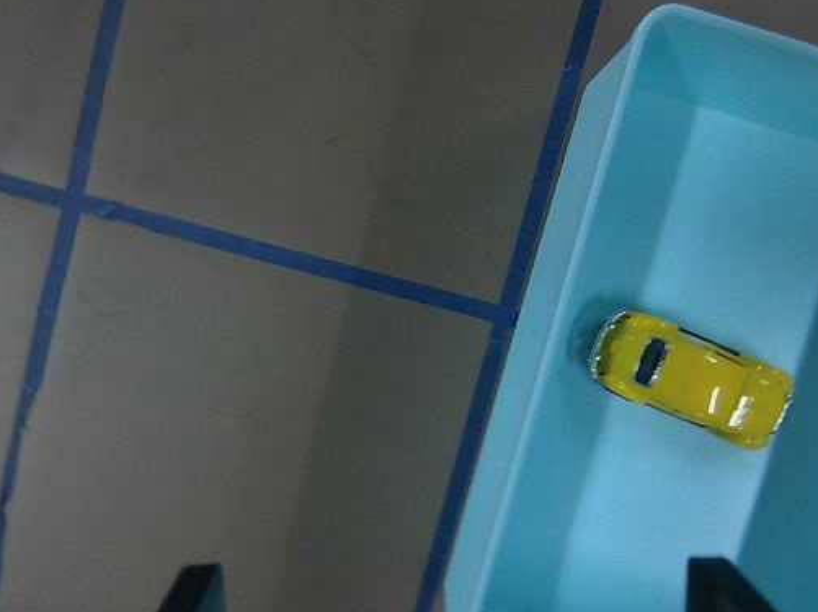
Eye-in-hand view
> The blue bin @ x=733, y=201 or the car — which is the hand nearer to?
It's the car.
